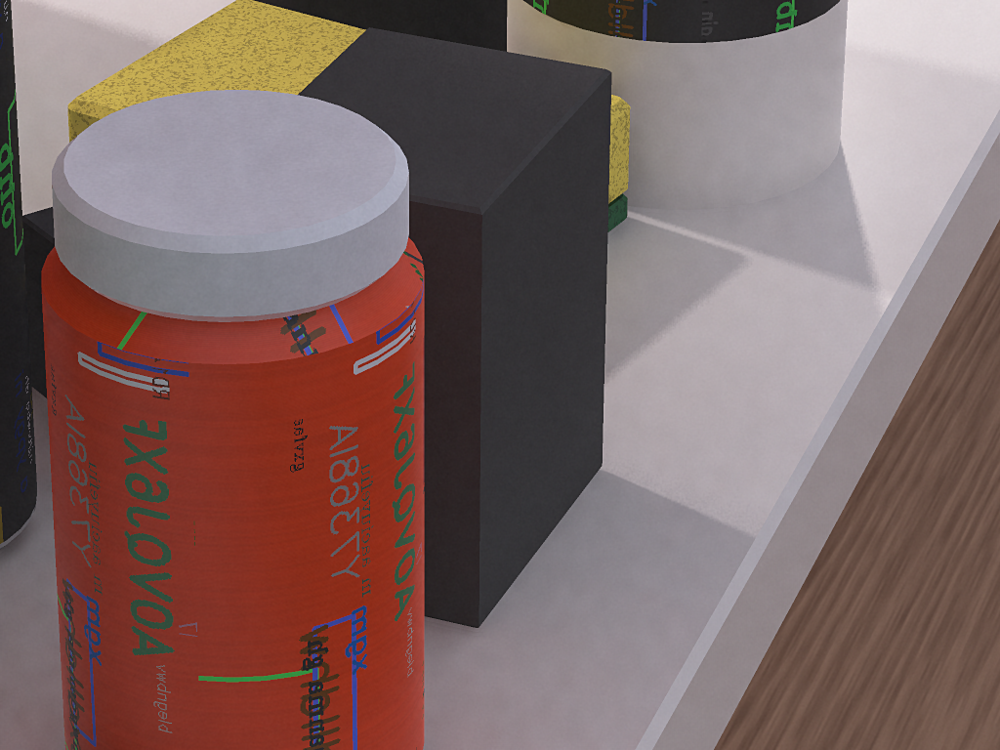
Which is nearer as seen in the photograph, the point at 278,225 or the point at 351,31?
the point at 278,225

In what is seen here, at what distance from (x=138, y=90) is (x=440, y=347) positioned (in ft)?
0.593

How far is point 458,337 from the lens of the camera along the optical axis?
0.714m

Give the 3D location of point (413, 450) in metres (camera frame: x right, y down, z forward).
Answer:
(-0.014, 0.012, 0.660)

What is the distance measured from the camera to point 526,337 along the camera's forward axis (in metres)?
0.735

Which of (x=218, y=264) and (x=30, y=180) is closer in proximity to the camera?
(x=218, y=264)

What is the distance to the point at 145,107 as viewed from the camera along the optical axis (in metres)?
0.662

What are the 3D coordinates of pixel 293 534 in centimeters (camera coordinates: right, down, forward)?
(-3.3, 2.5, 64.5)

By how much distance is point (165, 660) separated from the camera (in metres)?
0.657

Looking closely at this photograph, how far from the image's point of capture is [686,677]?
2.398 feet

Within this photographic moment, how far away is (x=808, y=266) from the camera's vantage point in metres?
0.868

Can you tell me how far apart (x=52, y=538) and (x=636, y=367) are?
5.18 inches

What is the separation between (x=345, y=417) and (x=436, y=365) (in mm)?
79

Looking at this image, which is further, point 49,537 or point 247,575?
point 49,537

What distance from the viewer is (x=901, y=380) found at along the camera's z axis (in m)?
0.871

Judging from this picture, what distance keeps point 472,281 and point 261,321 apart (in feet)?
0.273

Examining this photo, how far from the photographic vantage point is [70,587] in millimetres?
667
